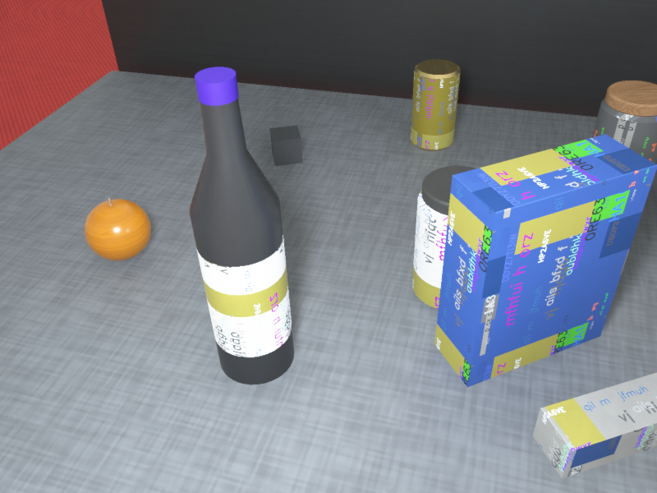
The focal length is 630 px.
Pick the nearer of the bottle at (240,242) and the cube at (286,145). Return JSON. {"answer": "bottle"}
Distance from camera: which is greater, the box at (536,253) or the can at (434,104)? Return JSON. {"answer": "can"}
am i right that the spot at pixel (337,91) is further from camera than the spot at pixel (277,277)
Return JSON. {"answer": true}
Are the camera and the spot at pixel (504,262) separated by more than 9 inches? Return JSON. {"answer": true}
Is the spot at pixel (218,245) at less than 30 inches from the camera? Return JSON. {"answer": true}
How far into the scene is the spot at pixel (516,172), counting from the camera? Give it in inches. Return JSON. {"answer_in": 20.5}
